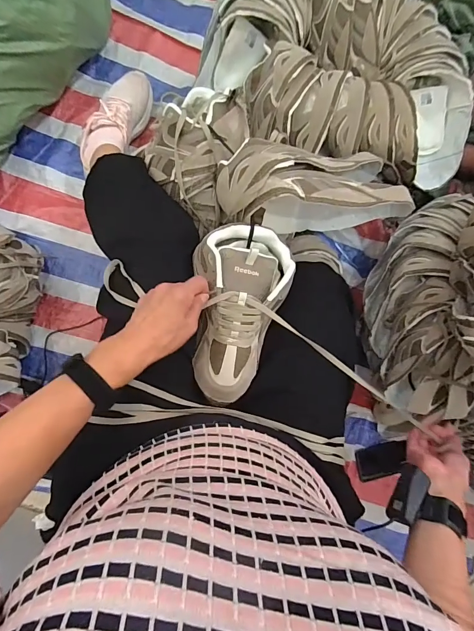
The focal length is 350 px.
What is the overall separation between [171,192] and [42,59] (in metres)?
0.38

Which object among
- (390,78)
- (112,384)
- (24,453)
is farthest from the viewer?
(390,78)

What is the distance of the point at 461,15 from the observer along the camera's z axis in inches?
32.59

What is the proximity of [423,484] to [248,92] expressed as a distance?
0.68m

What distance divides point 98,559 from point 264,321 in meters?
0.34

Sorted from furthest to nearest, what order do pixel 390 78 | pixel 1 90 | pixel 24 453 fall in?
pixel 390 78, pixel 1 90, pixel 24 453

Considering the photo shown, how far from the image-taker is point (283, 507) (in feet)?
0.87

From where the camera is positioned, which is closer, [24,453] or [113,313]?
[24,453]

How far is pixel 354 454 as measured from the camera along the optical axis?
0.86 metres

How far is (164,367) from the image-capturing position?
467mm

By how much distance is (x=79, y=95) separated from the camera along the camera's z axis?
0.80m

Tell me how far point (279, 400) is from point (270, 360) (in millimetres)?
58

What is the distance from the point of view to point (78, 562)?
0.19 m

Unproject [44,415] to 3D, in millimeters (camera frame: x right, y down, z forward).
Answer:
(-171, 89, 307)

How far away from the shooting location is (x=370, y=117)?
0.61 metres

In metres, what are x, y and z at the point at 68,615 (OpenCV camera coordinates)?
(-0.080, 0.144, 0.167)

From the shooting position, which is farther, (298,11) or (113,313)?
(298,11)

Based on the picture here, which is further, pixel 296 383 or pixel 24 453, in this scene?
pixel 296 383

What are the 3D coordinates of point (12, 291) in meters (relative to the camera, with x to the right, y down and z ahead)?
(-0.400, -0.043, 0.609)

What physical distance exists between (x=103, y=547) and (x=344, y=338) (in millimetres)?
438

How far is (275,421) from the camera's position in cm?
49.5

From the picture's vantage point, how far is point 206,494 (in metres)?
0.27

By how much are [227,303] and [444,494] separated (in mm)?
377
